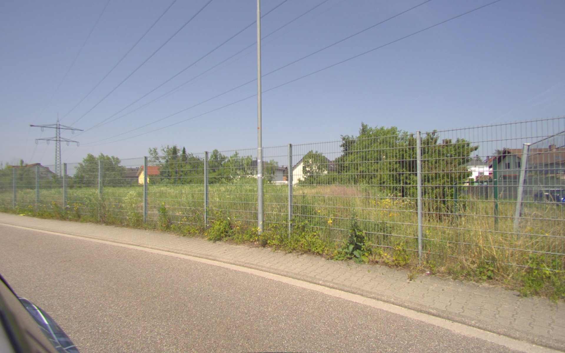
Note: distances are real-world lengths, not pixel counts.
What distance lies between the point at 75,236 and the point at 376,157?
80.2 feet

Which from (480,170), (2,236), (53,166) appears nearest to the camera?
(480,170)

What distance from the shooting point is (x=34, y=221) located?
10805mm

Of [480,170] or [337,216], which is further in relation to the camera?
[337,216]

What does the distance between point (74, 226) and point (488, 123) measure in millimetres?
11037

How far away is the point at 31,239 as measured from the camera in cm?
749

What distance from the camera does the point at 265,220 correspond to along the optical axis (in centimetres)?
863

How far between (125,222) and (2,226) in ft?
14.9

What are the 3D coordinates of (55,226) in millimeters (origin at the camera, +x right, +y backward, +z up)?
(-7279, -9604, -1610)

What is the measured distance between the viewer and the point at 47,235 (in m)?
7.99

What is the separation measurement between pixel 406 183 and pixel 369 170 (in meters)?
17.0

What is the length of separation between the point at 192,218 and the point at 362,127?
42276mm

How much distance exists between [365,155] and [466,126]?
81.2 ft

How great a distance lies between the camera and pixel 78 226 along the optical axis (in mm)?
9168

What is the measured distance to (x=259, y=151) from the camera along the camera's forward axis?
6303 millimetres

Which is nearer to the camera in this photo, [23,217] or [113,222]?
[113,222]

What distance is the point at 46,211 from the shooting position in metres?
11.9

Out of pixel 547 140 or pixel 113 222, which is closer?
pixel 547 140

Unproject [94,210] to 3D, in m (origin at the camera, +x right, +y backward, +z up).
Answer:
(-6.29, -10.05, -1.17)

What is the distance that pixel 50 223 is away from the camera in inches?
404

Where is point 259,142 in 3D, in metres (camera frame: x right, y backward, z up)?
(-0.40, -6.36, 0.69)

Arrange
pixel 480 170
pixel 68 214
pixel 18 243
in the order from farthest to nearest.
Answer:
pixel 68 214, pixel 18 243, pixel 480 170

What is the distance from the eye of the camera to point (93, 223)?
9902mm
